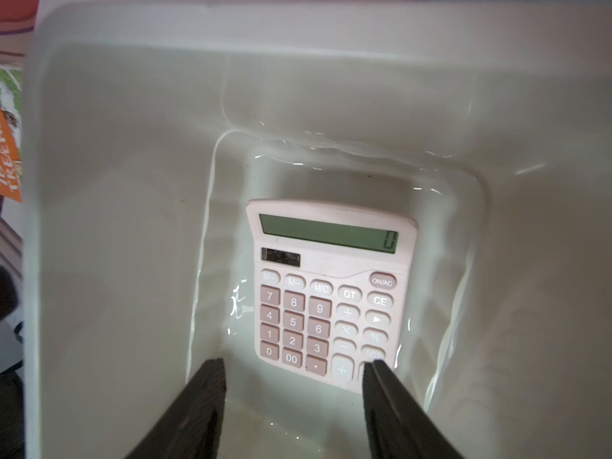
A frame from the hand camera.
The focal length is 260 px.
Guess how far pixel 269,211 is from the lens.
Roughly 18.6 centimetres

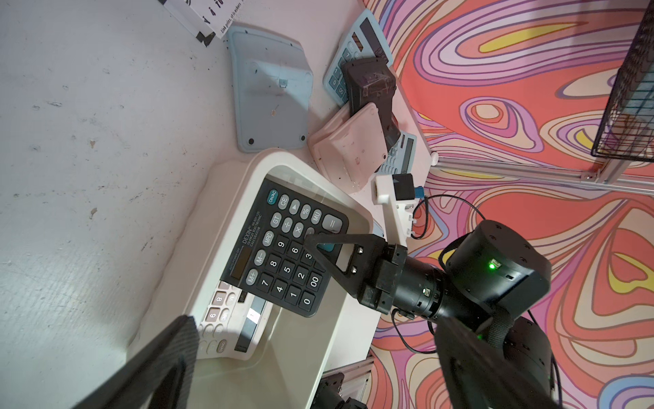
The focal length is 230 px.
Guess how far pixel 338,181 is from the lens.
Roughly 42.4 centimetres

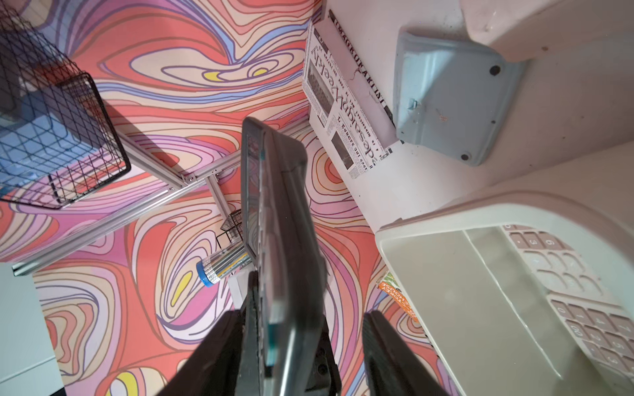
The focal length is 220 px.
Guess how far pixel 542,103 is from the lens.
Roughly 19.4 centimetres

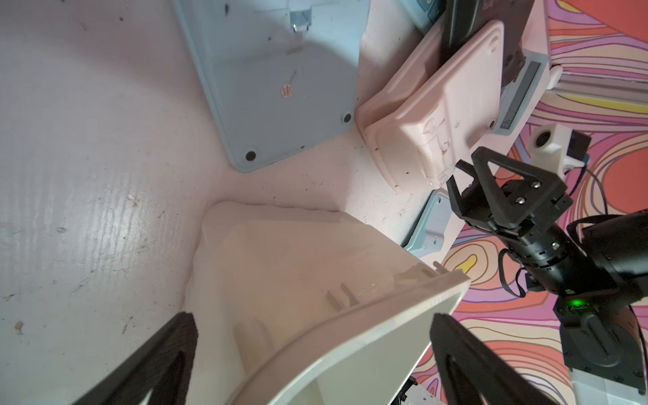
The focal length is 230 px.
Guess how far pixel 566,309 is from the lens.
Roughly 26.9 centimetres

